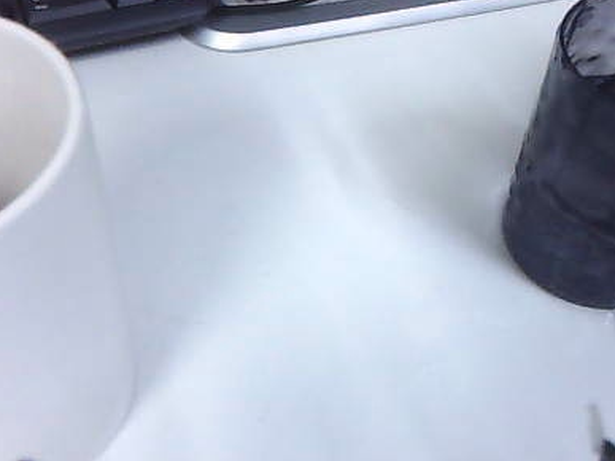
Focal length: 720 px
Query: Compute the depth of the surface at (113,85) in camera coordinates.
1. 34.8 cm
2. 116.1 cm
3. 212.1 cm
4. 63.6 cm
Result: 1.
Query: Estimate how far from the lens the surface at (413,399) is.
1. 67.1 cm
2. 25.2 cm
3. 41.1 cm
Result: 2.
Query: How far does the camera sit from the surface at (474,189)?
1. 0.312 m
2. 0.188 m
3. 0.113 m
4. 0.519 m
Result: 1.
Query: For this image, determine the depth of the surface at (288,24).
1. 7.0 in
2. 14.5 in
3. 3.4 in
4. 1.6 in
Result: 2.
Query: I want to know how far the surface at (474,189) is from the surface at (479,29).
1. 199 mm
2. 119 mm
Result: 2.
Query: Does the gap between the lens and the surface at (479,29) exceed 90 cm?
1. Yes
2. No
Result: 2.
